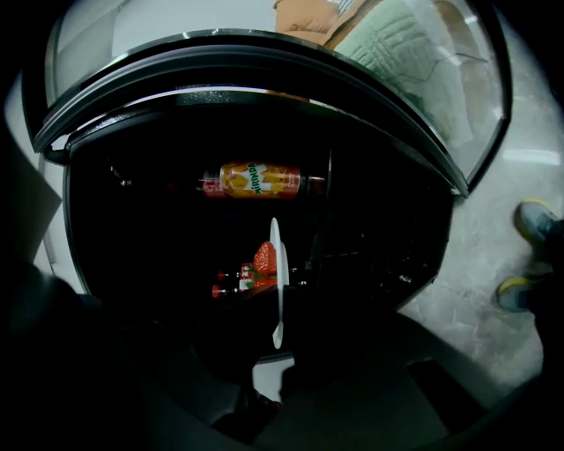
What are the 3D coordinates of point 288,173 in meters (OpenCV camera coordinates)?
(0.009, -0.071, 0.182)

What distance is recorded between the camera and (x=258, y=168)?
17.1cm

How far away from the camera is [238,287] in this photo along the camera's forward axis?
0.256 meters

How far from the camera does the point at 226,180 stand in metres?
0.167

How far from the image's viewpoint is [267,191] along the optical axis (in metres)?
0.186

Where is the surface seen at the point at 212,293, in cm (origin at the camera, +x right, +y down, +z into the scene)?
(-14.9, 15.2, 24.6)

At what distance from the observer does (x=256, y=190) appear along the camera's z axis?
18.3cm

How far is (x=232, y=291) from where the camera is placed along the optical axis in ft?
0.828

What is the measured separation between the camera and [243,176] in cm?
16.9

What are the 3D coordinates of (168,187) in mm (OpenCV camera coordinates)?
(-223, -70, 210)

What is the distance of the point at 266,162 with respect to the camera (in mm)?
175

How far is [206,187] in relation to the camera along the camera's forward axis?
214 millimetres
